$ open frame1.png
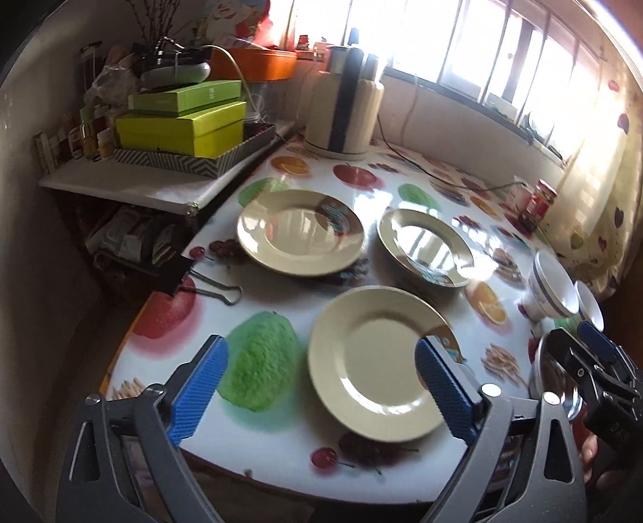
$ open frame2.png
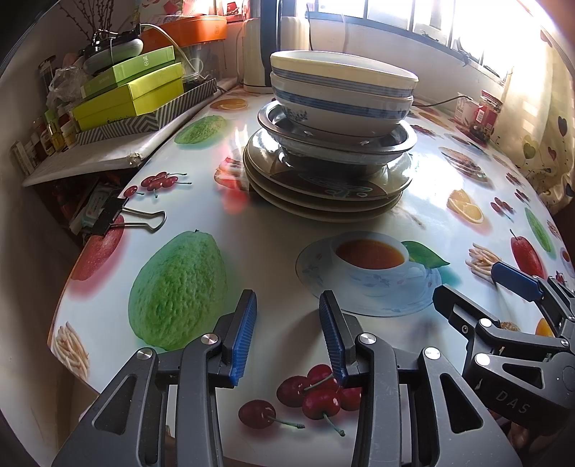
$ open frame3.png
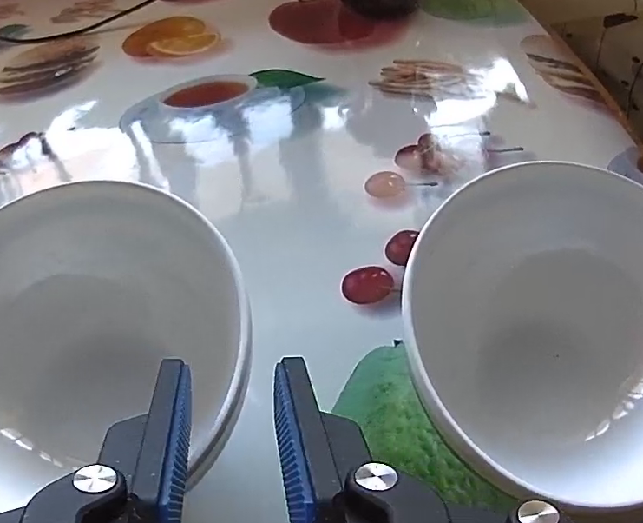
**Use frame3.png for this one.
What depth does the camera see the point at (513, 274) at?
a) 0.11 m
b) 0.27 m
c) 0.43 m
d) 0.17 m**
d) 0.17 m

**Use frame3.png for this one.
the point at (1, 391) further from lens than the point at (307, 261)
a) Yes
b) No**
b) No

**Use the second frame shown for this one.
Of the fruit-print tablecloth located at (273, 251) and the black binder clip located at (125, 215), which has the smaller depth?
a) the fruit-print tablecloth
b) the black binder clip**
a) the fruit-print tablecloth

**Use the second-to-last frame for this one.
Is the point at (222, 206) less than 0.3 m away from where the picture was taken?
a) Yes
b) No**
a) Yes

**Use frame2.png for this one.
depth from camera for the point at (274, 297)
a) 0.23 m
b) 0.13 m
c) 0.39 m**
b) 0.13 m

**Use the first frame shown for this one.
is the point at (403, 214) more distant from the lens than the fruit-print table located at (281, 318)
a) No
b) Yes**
b) Yes

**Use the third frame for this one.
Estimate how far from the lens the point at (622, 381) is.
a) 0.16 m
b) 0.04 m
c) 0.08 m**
a) 0.16 m

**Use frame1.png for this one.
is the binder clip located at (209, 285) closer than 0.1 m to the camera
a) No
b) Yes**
a) No

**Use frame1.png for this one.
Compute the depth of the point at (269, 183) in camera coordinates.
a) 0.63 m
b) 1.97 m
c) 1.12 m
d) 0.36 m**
d) 0.36 m

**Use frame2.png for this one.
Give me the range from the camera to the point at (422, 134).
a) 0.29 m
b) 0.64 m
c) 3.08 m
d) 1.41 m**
a) 0.29 m

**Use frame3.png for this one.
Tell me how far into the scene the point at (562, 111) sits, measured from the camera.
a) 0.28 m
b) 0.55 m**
a) 0.28 m

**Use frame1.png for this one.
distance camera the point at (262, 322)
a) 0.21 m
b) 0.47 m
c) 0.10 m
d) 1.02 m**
a) 0.21 m

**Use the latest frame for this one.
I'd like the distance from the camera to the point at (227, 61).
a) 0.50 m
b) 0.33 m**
b) 0.33 m

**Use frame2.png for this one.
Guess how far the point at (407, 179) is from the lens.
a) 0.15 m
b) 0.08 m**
a) 0.15 m

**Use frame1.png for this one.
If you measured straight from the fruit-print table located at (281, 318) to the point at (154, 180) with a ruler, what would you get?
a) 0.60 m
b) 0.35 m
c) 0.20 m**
b) 0.35 m

